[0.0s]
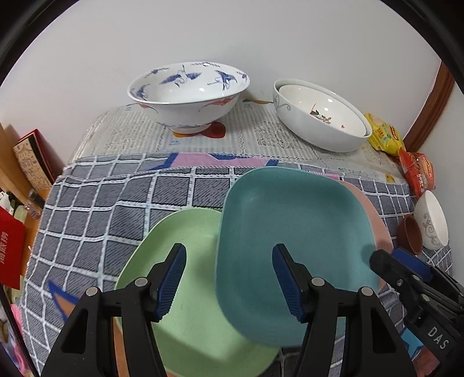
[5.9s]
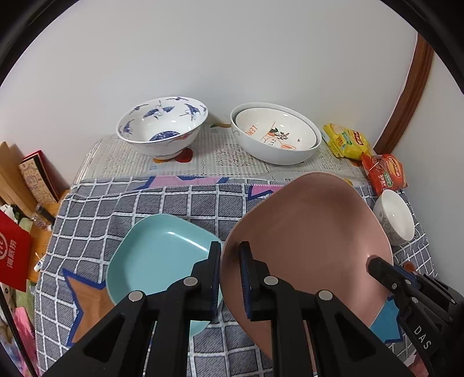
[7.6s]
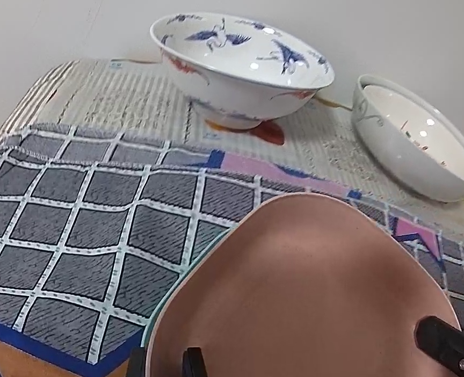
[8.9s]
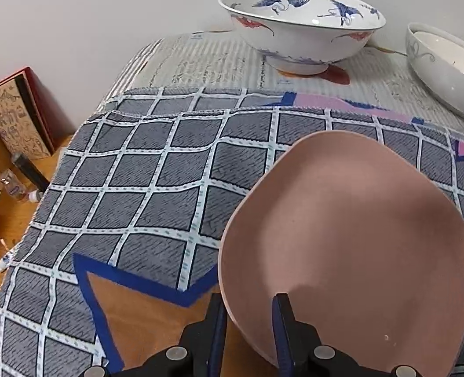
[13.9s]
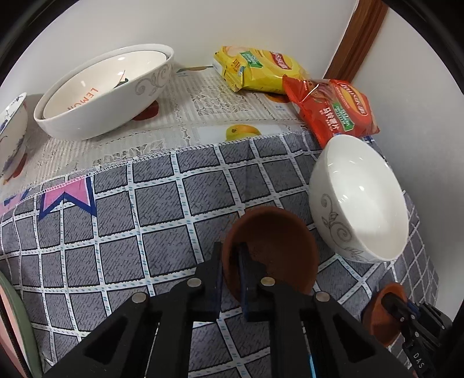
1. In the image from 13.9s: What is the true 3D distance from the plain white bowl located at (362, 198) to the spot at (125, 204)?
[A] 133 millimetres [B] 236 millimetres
B
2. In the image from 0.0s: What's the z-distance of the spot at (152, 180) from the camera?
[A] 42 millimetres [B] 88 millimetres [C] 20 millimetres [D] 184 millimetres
D
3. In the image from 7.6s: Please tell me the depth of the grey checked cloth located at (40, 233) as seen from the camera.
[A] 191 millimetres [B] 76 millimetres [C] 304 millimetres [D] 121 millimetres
A
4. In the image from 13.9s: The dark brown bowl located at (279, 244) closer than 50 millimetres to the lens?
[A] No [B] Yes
A
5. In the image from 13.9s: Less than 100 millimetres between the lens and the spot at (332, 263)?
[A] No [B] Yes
A
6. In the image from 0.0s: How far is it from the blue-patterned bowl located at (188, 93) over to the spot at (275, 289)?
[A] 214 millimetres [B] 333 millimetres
B
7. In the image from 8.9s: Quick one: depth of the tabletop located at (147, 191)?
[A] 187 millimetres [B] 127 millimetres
A
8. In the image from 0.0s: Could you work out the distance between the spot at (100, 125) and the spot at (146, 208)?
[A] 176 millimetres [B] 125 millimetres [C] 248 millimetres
C
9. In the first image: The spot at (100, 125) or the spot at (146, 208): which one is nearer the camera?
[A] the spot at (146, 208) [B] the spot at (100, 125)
A
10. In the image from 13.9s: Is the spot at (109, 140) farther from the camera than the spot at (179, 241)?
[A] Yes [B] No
A
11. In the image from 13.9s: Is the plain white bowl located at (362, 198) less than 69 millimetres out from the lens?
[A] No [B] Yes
A
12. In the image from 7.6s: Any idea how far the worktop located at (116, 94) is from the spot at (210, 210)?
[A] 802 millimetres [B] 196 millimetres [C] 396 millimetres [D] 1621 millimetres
B
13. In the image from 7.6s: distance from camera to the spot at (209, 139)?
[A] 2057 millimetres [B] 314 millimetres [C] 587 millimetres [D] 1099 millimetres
B
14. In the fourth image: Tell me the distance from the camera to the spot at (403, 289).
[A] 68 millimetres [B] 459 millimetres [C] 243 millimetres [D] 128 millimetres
D
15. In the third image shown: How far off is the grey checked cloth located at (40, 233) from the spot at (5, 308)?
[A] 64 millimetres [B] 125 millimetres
A
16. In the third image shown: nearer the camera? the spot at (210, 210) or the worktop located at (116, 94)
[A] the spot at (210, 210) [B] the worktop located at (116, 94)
A
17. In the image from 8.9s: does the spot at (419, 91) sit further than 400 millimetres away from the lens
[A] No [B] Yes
A
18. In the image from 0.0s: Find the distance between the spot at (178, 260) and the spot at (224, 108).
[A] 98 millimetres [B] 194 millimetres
B
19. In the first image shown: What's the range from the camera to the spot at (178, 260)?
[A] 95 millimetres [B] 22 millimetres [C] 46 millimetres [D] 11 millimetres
A
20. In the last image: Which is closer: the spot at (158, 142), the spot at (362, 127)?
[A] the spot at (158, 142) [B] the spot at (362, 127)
A
